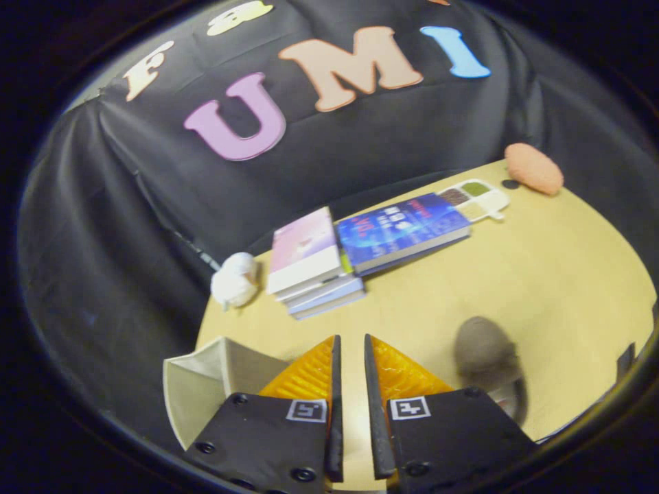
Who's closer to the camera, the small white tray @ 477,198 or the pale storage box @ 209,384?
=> the pale storage box
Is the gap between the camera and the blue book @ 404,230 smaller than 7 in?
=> no
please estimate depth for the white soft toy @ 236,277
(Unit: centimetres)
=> approx. 55.0 cm
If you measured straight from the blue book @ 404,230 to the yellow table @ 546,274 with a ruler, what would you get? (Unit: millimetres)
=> approx. 309 mm
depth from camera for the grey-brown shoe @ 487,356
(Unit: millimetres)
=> approx. 197 mm
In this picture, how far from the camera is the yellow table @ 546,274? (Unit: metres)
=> approx. 0.257 m
